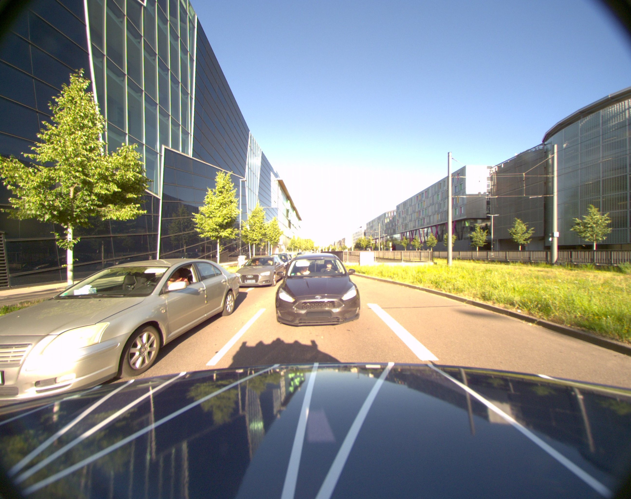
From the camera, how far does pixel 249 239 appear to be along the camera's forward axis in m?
26.3

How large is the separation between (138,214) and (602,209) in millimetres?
58301

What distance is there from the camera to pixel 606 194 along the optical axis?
34436mm

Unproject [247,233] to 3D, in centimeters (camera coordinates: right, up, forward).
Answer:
(-812, 219, 2602)

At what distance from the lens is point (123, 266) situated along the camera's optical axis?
44.2 ft

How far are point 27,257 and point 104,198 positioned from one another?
610 cm

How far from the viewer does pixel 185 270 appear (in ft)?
13.9

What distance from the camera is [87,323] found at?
2589mm

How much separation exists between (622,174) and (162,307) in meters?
57.7

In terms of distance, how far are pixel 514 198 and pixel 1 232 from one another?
74.6 metres

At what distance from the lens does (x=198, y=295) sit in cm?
428

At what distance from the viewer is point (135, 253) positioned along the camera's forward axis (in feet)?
47.2

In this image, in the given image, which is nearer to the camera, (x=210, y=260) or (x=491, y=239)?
(x=210, y=260)

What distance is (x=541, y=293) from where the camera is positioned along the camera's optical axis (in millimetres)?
7170

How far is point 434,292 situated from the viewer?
7.95m

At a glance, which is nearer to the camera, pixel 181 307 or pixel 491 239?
pixel 181 307

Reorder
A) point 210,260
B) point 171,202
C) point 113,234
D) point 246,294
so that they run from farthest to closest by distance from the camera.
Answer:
point 210,260 > point 171,202 > point 113,234 > point 246,294

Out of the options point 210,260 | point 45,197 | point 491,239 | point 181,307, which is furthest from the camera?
point 491,239

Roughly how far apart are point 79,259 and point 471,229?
278ft

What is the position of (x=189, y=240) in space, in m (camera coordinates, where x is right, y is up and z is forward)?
(-11.70, 1.02, 20.42)

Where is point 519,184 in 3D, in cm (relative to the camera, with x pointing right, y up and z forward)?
(4692, 1563, 5132)

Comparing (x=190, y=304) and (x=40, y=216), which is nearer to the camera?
(x=190, y=304)

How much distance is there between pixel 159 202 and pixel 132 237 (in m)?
3.64
